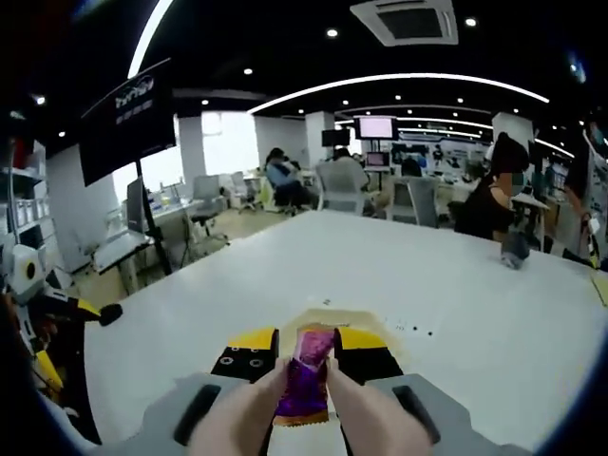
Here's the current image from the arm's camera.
Camera-to-point [446, 128] range?
Answer:
439 cm.
I need the depth offset of point [148, 256] relative to the purple snack packet at [304, 388], please.
Answer:
229 cm.
what depth is the beige hexagonal tray at [373, 326] at
Answer:
31 cm.
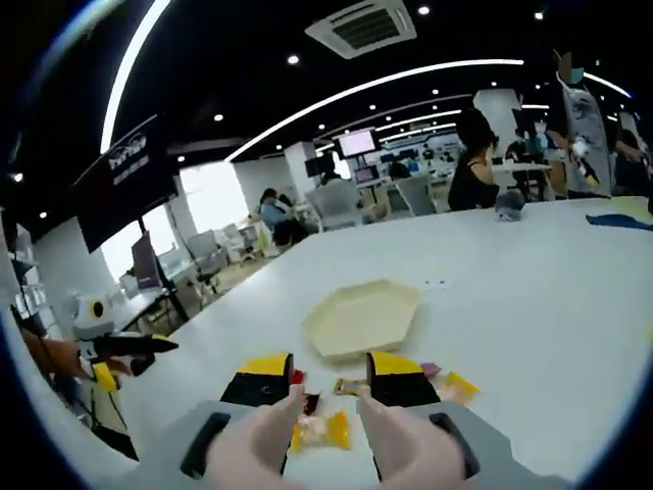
Camera-to-cream tray at [362, 317] range?
Answer:
39 cm.
what depth is point [368, 429] at
Answer:
7 cm.
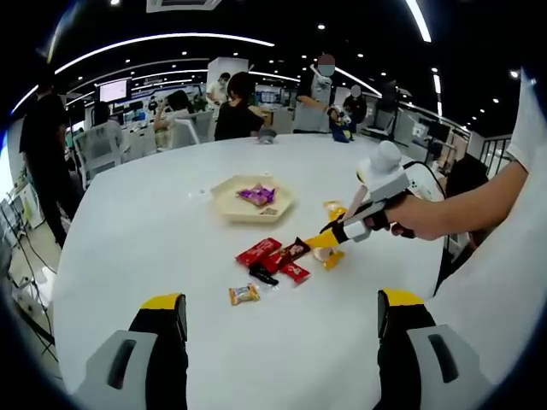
Camera-to-small orange candy at [244, 294] range?
Answer:
24 cm.
what depth is point [173, 89] at
Answer:
420 cm.
